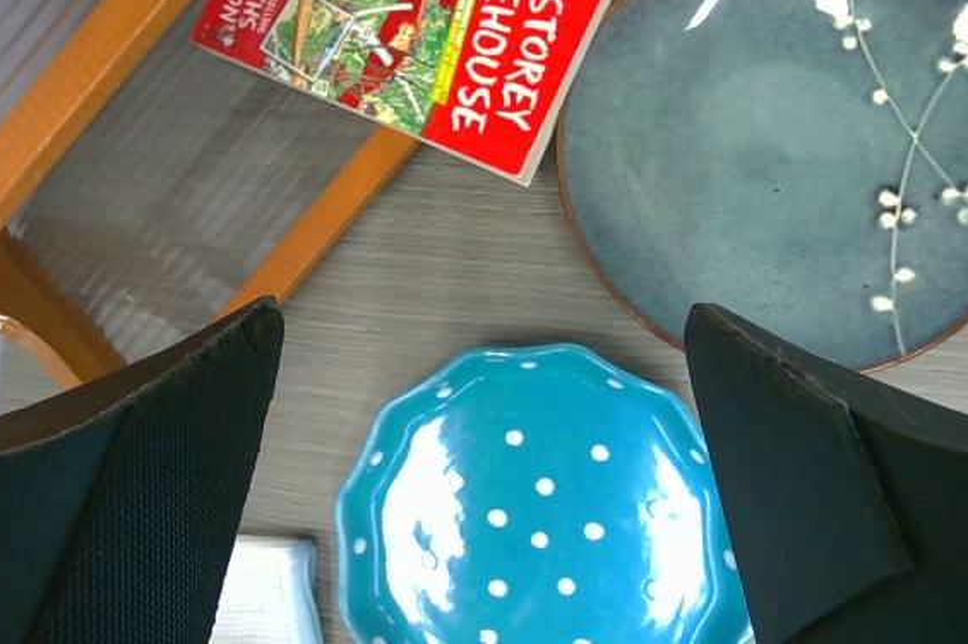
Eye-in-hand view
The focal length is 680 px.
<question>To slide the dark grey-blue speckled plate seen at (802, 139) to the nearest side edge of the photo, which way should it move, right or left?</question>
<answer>right</answer>
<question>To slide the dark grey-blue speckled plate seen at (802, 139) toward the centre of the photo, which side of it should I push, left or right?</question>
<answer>right</answer>
